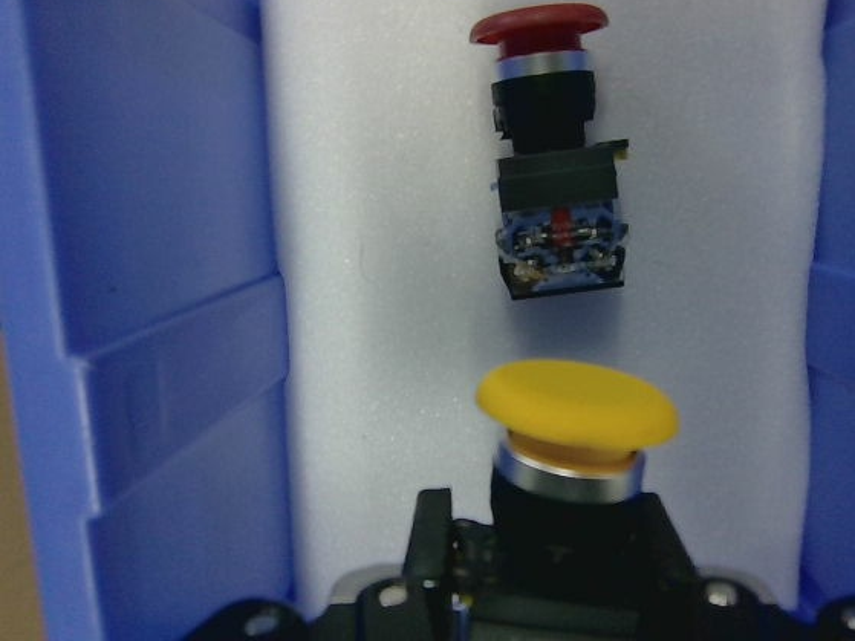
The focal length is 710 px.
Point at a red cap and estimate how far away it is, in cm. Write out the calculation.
Pixel: (552, 28)
Endpoints: (470, 38), (608, 21)
Span in the image = √((608 - 470)² + (38 - 21)²) = 139 px
Physical span ≈ 3.7 cm
Depth = focal length · physical span / span in the image = 710 · 3.7 / 139 = 18.9 cm
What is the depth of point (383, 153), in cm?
22.4
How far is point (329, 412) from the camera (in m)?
0.236
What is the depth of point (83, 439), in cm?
12.7
